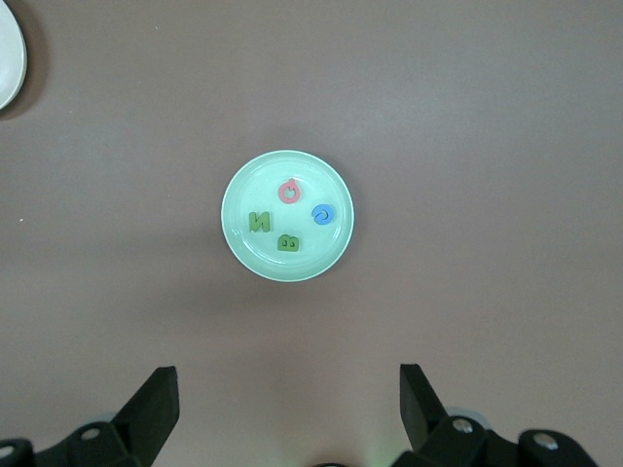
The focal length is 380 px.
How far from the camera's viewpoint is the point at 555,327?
1.972 ft

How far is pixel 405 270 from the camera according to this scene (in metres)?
0.59

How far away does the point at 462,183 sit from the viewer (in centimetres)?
56.8

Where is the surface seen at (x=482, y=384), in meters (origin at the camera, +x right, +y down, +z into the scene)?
(0.281, 0.250, 0.623)

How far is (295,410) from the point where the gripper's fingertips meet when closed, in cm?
53.9

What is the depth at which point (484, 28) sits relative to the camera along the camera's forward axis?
52.9 centimetres

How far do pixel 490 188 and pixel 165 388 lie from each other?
21.71 inches

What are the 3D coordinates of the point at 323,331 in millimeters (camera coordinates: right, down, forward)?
(16, 158, 618)

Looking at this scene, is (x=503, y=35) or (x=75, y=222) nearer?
(x=503, y=35)

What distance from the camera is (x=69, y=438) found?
4.07 inches

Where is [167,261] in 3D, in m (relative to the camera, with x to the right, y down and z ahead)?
(-0.236, 0.042, 0.608)

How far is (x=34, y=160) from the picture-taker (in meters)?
0.59

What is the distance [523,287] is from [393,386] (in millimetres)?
264

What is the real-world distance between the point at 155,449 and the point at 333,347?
51.6 centimetres

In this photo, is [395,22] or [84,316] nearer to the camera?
[395,22]

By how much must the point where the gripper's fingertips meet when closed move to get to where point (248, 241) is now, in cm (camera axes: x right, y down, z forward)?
(-9.0, -4.9, 42.2)

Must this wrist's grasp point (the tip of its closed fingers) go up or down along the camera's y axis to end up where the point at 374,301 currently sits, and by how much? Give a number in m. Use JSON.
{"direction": "down", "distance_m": 0.046}

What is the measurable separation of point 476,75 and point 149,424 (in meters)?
0.59

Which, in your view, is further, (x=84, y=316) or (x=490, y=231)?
(x=84, y=316)

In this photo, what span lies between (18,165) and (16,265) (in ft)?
0.54

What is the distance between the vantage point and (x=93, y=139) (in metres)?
0.58

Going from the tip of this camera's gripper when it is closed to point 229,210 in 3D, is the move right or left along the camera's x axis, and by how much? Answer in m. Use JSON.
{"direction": "left", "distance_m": 0.117}

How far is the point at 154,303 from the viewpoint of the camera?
621 millimetres

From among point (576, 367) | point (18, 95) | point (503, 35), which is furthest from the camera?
point (576, 367)

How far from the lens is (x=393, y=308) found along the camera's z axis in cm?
60.6

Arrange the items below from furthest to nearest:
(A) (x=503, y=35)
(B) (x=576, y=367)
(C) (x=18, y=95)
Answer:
(B) (x=576, y=367) → (C) (x=18, y=95) → (A) (x=503, y=35)

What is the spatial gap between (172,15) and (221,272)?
0.39 m
